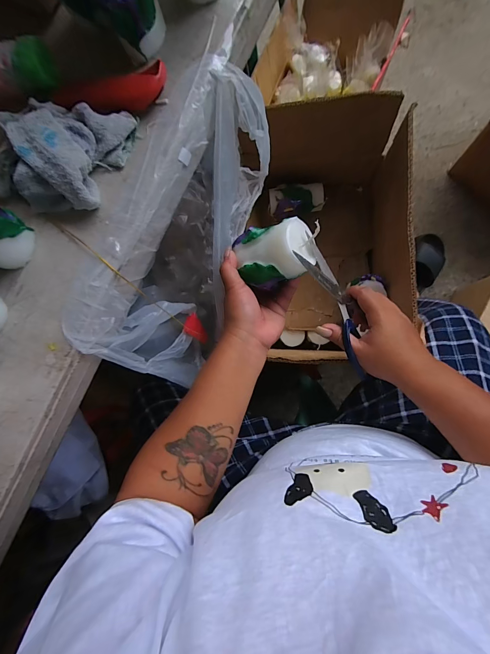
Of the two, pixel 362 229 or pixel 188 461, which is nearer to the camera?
pixel 188 461

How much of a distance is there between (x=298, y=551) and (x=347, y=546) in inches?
1.09

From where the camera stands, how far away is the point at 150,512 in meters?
0.253

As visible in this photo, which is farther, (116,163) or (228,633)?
(116,163)

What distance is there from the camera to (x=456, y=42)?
39.28 inches

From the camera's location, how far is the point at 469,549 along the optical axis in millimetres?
166

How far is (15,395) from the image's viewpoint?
0.303 meters

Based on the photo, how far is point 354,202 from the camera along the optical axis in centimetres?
63.8

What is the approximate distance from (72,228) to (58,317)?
0.089 meters

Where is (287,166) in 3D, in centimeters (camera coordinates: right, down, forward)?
(8.9, -33.5, 64.1)

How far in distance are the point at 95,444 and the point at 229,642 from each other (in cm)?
62.1

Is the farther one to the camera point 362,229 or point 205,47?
point 362,229

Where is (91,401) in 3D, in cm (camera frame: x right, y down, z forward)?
(-34.2, 16.5, 68.4)

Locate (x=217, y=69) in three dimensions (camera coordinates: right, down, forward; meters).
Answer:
(-0.027, -0.252, 0.302)

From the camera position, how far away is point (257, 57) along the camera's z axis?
0.720m

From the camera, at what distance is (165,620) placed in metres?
0.163

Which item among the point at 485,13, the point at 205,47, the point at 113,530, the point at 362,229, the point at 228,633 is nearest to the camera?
the point at 228,633

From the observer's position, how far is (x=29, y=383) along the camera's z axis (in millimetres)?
301

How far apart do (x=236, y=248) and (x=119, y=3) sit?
228 millimetres

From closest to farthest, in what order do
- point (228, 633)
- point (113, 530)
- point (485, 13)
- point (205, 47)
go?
point (228, 633), point (113, 530), point (205, 47), point (485, 13)

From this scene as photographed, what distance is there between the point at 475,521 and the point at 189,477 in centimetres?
22.9

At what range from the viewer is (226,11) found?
0.300m

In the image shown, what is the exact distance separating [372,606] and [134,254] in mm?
316
